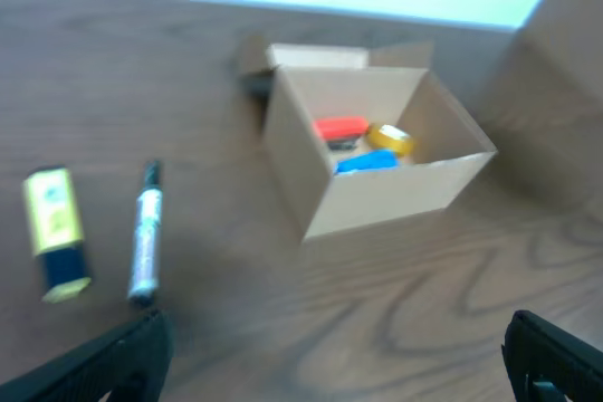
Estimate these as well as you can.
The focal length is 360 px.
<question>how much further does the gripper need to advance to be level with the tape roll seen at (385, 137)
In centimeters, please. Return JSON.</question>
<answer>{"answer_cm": 35.8}</answer>
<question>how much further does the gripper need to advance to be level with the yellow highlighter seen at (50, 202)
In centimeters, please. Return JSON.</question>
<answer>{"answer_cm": 18.1}</answer>
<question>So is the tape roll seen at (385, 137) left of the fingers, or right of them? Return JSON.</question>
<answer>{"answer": "right"}</answer>
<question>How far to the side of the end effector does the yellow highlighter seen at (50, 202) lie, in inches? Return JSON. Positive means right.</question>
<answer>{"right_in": -8.8}</answer>
